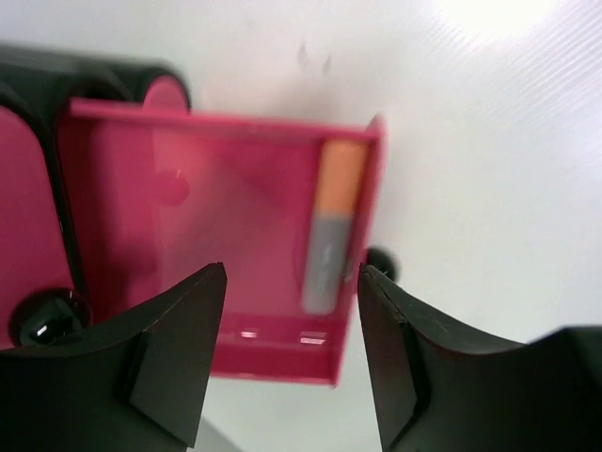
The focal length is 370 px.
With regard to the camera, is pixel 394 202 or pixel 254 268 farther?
pixel 394 202

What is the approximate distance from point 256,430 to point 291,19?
0.392m

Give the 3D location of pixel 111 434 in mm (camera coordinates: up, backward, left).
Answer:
(-39, -69, 36)

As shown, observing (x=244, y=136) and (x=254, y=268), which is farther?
(x=254, y=268)

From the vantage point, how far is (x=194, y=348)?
11.2 cm

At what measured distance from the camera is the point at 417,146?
0.757 feet

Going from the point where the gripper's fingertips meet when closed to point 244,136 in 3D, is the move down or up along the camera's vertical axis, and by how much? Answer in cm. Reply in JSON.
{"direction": "up", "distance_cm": 6.5}

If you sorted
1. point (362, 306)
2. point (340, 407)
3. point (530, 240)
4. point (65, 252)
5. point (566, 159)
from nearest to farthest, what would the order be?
1. point (362, 306)
2. point (65, 252)
3. point (566, 159)
4. point (530, 240)
5. point (340, 407)

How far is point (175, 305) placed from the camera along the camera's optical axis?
98 mm

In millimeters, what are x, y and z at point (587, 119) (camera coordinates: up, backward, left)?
(59, -202, -157)

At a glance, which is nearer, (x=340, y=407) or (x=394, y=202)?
(x=394, y=202)

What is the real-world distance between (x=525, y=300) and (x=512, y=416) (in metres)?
0.250

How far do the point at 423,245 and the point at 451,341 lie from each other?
0.197 metres

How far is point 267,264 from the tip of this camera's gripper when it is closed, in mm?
79

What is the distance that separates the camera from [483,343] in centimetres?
6.7

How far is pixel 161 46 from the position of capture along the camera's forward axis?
9.56 inches

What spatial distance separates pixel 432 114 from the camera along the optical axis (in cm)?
22.1

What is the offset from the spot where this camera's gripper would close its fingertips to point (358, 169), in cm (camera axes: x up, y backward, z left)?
(4.6, -2.5, -3.2)

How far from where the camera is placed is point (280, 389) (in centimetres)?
35.9

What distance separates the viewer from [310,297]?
0.218m

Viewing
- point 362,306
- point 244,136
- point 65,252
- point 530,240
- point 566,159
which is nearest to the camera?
point 362,306

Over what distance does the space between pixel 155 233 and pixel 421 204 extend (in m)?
0.171

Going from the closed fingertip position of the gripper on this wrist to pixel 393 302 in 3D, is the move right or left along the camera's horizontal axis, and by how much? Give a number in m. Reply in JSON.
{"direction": "right", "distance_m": 0.031}

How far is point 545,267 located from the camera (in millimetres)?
244

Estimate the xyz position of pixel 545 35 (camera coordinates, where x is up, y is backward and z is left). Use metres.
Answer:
(0.100, -0.191, -0.126)

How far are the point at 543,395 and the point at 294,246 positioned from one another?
180 mm

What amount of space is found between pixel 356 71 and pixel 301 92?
3.7cm
